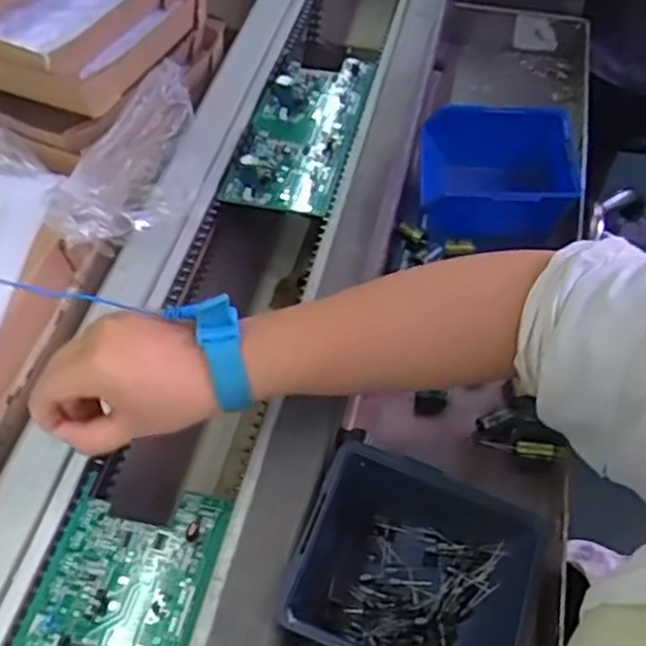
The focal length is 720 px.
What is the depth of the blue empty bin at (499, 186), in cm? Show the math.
Endpoints: (419, 177), (580, 177)
True span ≈ 14.2 cm
Span in pixels = 580 - 419 = 161 px
Distance from the camera = focal length × true span / span in pixels = 720 × 14.2 / 161 = 63.5 cm
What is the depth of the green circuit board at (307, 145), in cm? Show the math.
Endpoints: (347, 54), (290, 212)
True span ≈ 15.1 cm
Span in pixels = √((347 - 290)² + (212 - 54)²) = 168 px
Distance from the camera = focal length × true span / span in pixels = 720 × 15.1 / 168 = 64.7 cm
